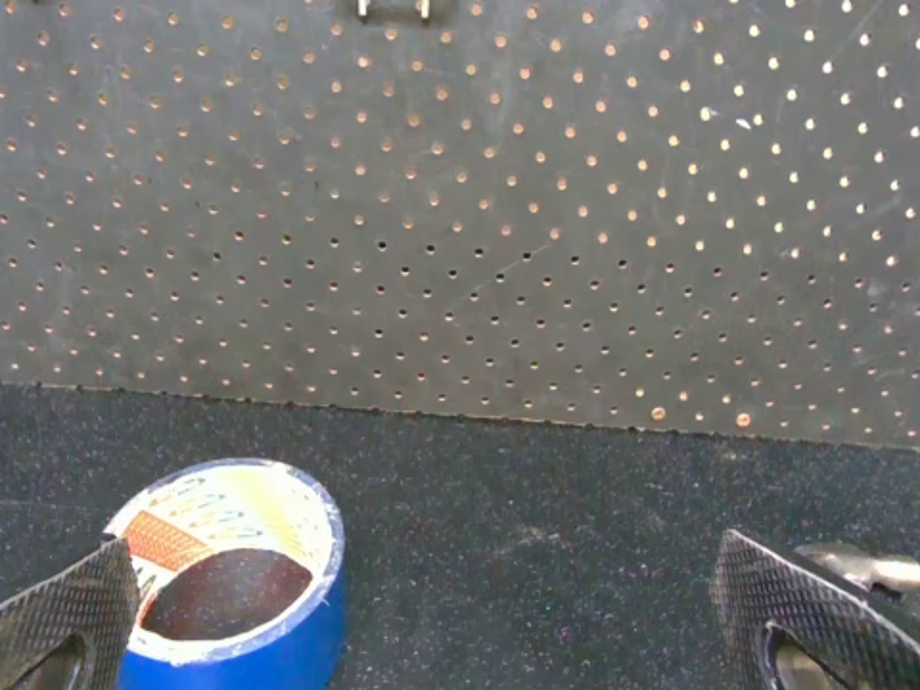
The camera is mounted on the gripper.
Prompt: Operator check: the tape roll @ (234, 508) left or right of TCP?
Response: For the tape roll @ (234, 508), it's left.

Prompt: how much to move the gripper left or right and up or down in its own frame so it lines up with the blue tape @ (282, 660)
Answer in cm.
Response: Move the gripper 4.7 centimetres left and 10.8 centimetres down.

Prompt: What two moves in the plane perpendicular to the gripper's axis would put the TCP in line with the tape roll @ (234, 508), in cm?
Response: It's 8.5 centimetres left and 11.4 centimetres down.

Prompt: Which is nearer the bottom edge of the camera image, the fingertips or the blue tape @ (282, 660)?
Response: The blue tape @ (282, 660) is closer to the bottom edge than the fingertips.

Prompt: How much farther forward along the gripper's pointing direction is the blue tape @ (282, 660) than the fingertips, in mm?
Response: Looks like 55 millimetres.

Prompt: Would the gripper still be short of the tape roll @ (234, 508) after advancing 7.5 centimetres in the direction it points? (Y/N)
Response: Y

